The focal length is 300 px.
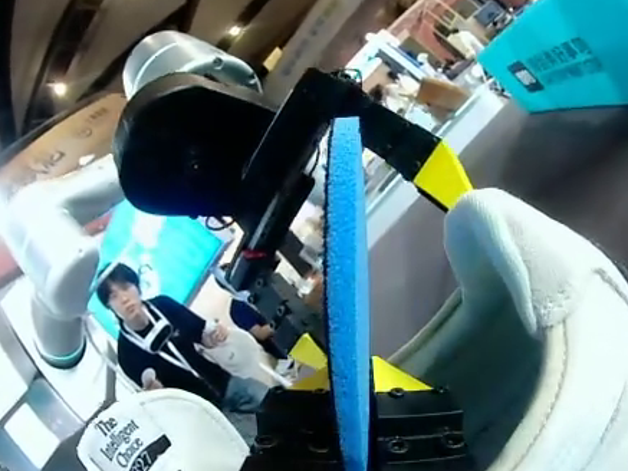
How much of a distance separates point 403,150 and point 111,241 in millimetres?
1787

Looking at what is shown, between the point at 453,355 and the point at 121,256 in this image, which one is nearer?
the point at 453,355

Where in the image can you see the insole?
(347,269)

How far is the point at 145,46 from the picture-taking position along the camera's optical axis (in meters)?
0.220

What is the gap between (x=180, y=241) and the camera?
1424 mm

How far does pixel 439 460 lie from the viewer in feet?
0.178

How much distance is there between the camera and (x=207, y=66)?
182mm

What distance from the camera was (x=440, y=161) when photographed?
0.106m

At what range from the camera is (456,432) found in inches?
2.42

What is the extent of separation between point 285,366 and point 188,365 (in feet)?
3.929

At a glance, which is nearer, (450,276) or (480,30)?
(450,276)

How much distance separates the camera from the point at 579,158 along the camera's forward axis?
0.207 m

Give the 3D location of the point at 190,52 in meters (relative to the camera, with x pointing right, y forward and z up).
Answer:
(-0.104, 0.196, 0.145)

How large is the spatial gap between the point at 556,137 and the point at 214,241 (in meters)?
1.372

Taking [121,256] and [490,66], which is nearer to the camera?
[490,66]

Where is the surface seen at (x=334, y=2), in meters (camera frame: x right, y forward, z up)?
(0.212, 5.265, 5.203)

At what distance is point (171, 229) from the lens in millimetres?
1419

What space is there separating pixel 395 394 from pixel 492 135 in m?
0.618
